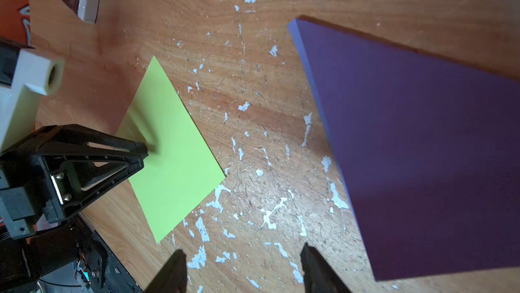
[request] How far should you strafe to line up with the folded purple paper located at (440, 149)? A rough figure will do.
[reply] Right by 10 centimeters
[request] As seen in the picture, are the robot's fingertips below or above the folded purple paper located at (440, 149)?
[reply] Below
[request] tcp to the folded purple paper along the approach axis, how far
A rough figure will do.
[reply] Approx. 3 centimeters
